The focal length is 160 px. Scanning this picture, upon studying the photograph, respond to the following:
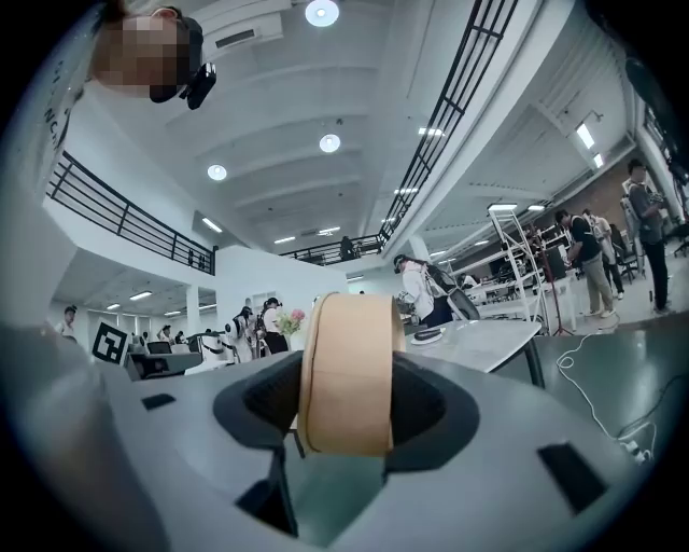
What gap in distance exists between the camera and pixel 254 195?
481.2cm

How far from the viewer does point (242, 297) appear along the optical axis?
3786mm

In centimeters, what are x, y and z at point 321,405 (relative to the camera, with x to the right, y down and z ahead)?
(-1.2, 7.0, 7.3)

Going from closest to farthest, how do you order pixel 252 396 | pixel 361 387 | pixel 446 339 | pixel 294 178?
pixel 252 396
pixel 361 387
pixel 446 339
pixel 294 178

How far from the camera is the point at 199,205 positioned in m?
3.792

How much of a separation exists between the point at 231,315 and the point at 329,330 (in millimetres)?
4684

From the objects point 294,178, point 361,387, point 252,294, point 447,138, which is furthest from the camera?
point 294,178

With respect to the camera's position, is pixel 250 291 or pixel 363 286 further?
pixel 363 286

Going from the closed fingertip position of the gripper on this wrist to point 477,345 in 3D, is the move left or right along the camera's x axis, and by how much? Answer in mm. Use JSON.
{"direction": "right", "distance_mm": 468}

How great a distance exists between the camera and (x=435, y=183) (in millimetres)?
2272

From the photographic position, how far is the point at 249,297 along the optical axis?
3.794 m

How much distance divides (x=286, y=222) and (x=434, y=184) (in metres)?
5.535

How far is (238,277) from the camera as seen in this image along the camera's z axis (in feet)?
12.827

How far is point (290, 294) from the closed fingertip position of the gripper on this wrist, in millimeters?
4018

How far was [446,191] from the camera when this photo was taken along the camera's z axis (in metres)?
2.148

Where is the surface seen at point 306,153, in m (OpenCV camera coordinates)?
(-1.074, -3.489, 3.986)

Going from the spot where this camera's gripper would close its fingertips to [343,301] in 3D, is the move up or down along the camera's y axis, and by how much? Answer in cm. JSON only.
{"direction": "up", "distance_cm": 3.7}

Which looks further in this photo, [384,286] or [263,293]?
[384,286]

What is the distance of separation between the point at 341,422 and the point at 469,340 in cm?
68.7

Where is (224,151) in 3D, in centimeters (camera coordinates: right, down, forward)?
(-314.3, -325.2, 308.2)

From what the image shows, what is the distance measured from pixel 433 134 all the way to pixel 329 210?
15.461 ft

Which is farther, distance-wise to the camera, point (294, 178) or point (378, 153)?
point (294, 178)

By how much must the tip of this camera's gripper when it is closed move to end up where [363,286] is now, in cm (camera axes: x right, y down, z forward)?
(68.9, 34.7, 544.4)

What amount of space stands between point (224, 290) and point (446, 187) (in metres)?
5.433

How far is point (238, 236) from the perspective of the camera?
5394 mm

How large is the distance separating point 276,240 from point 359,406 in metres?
7.269

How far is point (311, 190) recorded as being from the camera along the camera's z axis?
5.246 meters
